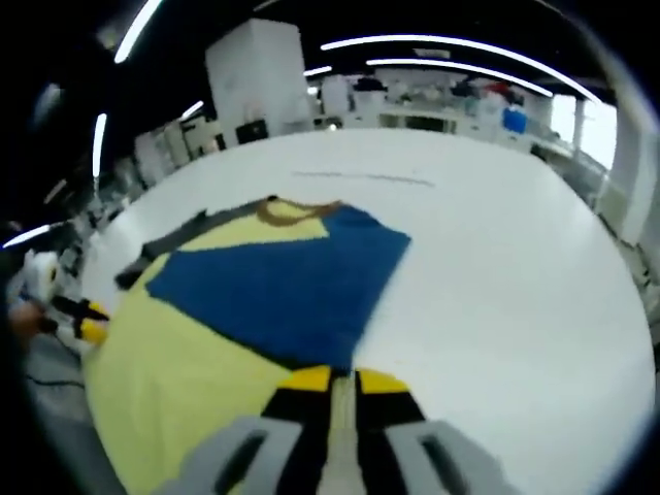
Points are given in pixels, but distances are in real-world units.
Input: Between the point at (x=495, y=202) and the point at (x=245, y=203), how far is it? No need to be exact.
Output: 413 millimeters
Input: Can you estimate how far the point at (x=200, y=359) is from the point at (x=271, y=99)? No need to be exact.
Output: 3167 millimeters
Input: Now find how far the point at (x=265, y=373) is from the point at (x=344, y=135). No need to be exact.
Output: 826 millimeters
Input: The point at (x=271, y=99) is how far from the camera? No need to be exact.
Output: 2175 millimeters
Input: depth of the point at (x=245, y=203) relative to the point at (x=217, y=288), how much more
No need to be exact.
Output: 161 millimeters
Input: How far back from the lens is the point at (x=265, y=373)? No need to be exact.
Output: 125 millimeters
